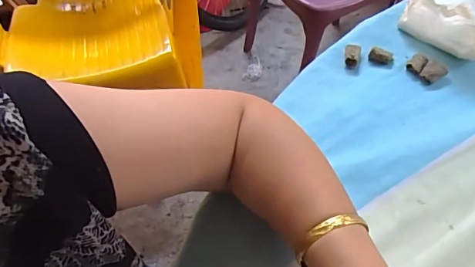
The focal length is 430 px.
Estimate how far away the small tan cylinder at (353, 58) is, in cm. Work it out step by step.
Edge pixels: (352, 44), (351, 69)
Physical span ≈ 2.7 cm
Apparent span = √((352 - 351)² + (69 - 44)²) = 25 px
Distance from the camera = focal length × physical span / apparent span = 430 × 2.7 / 25 = 46.4 cm
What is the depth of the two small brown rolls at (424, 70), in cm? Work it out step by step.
Edge pixels: (410, 57), (440, 78)
Physical span ≈ 3.9 cm
Apparent span = √((440 - 410)² + (78 - 57)²) = 37 px
Distance from the camera = focal length × physical span / apparent span = 430 × 3.9 / 37 = 45.3 cm
